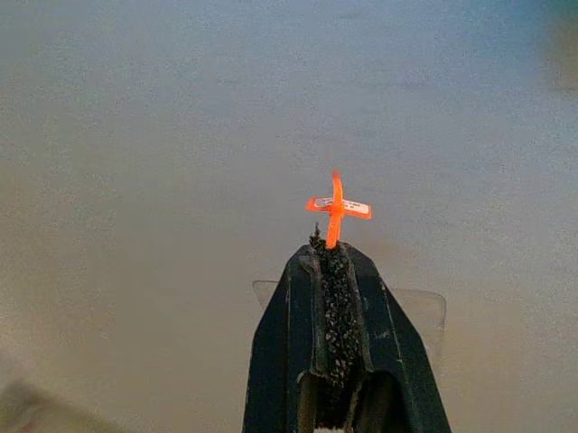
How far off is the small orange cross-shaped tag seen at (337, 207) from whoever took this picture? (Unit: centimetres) Maybe 12 centimetres.
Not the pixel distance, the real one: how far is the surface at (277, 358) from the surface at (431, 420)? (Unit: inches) It's about 1 inch.
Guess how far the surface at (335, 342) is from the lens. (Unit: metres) About 0.07 metres.
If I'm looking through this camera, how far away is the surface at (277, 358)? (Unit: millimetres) 70 millimetres, roughly.
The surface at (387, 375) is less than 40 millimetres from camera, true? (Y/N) N.
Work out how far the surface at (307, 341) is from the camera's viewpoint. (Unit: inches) Roughly 3 inches.
